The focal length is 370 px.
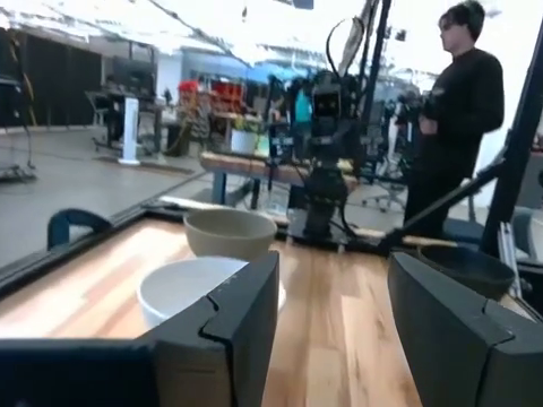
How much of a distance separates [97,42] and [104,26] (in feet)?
0.76

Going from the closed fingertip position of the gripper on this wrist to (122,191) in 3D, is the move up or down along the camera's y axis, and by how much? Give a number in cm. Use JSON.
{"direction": "up", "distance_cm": 15.0}

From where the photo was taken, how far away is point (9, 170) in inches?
157.40

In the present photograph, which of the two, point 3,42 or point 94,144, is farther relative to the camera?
point 94,144

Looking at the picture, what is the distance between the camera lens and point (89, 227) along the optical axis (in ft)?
2.21

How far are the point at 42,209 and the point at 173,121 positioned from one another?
2311 mm

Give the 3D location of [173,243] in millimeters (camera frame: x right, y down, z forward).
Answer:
(-177, 74, 691)

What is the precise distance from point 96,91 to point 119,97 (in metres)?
0.32

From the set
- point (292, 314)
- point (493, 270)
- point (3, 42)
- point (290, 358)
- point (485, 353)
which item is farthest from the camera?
point (3, 42)

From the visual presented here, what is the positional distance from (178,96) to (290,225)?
191.34 inches

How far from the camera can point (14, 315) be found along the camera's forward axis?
1.410 feet

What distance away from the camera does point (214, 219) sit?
2.216 feet

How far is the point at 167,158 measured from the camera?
212.63 inches

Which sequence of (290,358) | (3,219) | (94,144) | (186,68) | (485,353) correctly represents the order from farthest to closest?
(94,144) → (186,68) → (3,219) → (290,358) → (485,353)

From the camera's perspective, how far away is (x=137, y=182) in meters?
4.64

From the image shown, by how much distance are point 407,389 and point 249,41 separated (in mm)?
5106

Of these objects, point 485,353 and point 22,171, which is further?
point 22,171

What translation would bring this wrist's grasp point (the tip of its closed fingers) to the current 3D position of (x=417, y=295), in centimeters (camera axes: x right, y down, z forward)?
(1.3, 0.1, -2.6)

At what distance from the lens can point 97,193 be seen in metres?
4.04

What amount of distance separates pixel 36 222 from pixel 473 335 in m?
3.67

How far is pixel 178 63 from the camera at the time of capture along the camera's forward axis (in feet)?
16.86

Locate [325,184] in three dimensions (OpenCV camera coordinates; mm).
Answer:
(110, -37, 733)

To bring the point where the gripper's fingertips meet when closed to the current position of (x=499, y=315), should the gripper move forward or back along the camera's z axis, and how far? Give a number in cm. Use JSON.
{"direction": "back", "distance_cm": 4.3}

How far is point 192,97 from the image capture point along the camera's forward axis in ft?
16.97

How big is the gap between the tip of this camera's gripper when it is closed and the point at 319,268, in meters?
0.56

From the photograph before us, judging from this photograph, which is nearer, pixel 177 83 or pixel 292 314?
pixel 292 314

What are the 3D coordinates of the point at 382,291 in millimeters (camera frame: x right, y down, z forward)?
(187, 147, 597)
